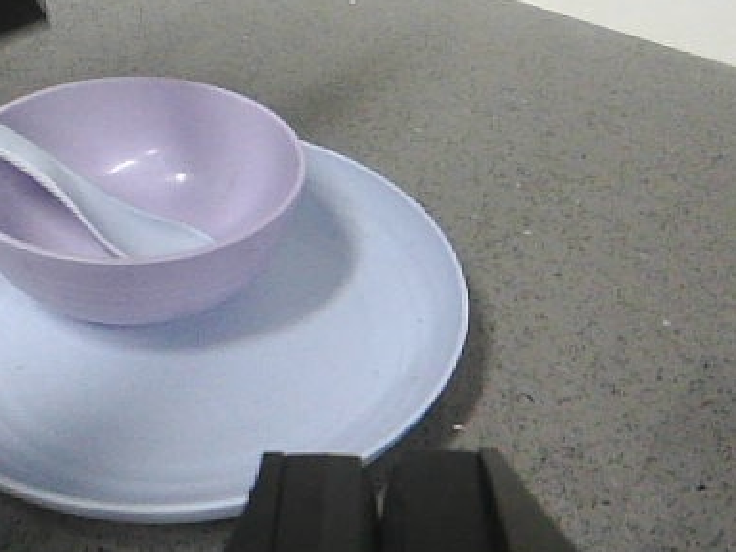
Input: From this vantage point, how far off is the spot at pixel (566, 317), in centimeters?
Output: 41.7 cm.
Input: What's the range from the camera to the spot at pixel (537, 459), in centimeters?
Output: 35.3 cm.
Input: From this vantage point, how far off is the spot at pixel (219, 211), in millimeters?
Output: 420 mm.
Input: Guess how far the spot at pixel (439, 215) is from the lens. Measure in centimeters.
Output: 46.8 cm.
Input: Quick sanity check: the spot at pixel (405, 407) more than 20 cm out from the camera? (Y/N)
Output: Y.
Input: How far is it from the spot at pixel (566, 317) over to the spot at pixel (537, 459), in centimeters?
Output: 8.5 cm.
